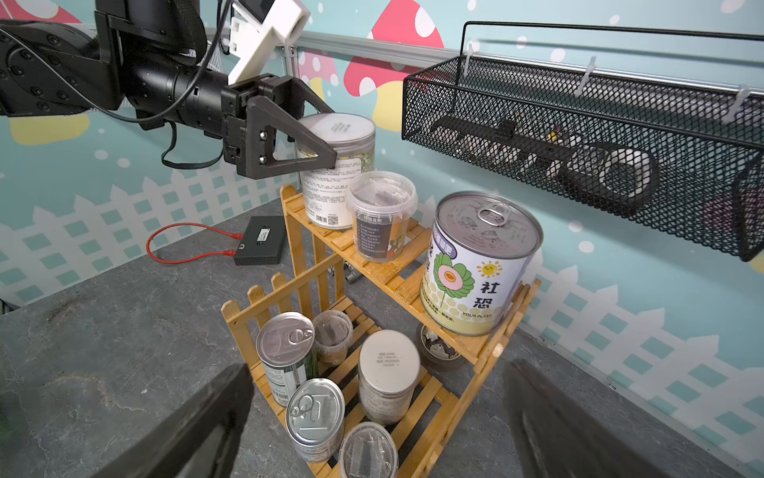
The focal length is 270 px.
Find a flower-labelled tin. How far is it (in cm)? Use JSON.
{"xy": [480, 265], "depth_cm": 17.7}
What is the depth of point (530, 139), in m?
0.359
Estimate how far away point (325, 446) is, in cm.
33.6
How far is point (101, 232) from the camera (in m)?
0.617
